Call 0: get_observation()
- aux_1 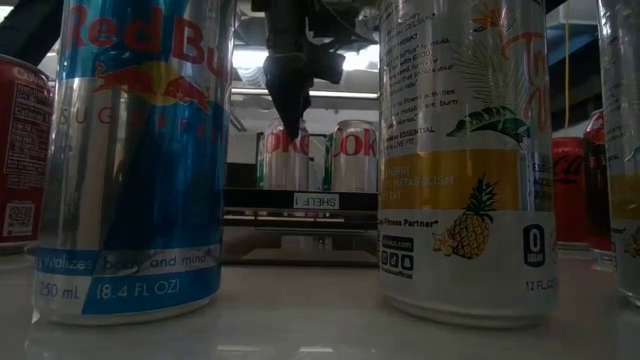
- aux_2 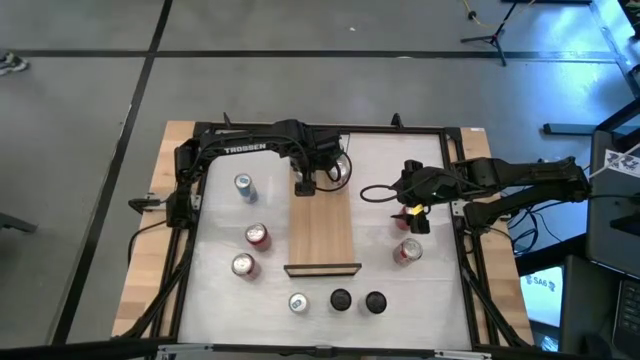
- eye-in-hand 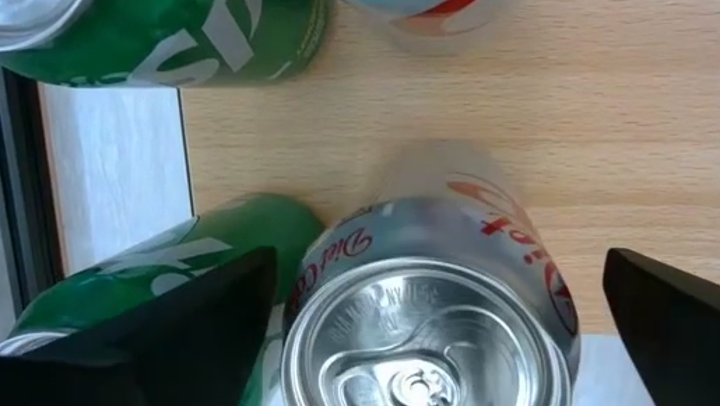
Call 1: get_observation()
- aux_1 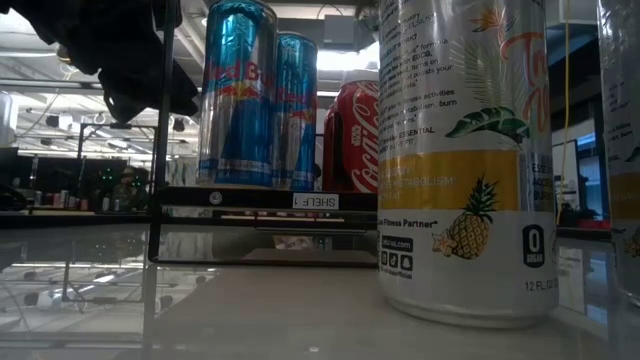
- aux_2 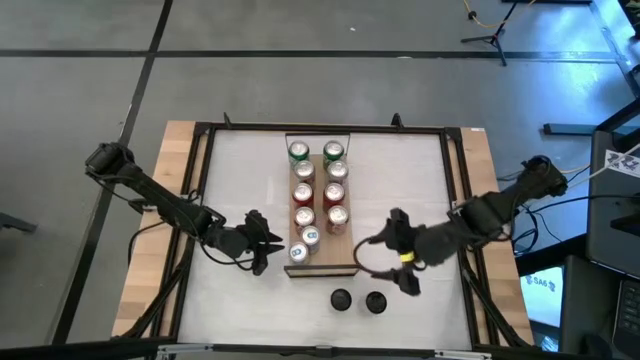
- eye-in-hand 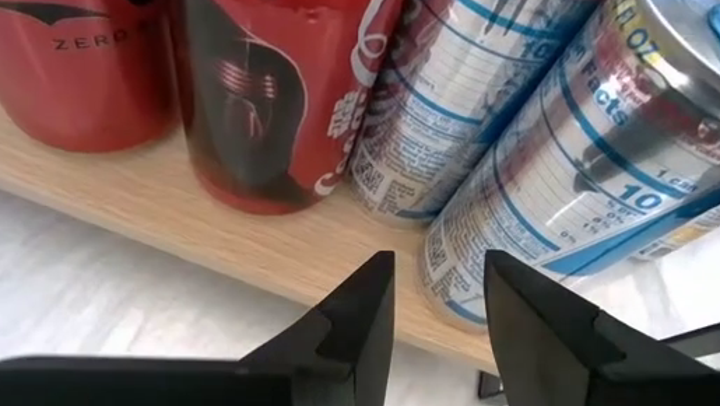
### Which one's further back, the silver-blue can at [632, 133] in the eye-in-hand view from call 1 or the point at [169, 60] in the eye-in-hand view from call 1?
point at [169, 60] in the eye-in-hand view from call 1

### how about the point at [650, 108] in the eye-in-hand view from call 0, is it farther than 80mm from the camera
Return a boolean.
true

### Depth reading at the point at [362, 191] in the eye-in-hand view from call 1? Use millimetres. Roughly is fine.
187

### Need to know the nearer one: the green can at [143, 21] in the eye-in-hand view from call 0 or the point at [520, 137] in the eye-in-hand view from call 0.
green can at [143, 21] in the eye-in-hand view from call 0

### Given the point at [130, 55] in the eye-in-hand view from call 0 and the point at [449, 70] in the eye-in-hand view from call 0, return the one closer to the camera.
point at [130, 55] in the eye-in-hand view from call 0

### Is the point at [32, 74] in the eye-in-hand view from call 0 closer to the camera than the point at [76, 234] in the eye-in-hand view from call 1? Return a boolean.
true

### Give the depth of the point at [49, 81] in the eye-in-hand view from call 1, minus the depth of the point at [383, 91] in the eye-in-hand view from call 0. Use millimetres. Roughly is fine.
-47

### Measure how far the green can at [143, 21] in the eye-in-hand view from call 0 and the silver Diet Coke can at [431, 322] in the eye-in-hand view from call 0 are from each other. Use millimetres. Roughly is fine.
82

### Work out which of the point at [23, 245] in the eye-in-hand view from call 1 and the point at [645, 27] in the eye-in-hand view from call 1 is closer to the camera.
point at [645, 27] in the eye-in-hand view from call 1

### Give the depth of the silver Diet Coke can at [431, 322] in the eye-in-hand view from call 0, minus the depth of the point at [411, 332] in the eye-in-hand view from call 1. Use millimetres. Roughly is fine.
-95

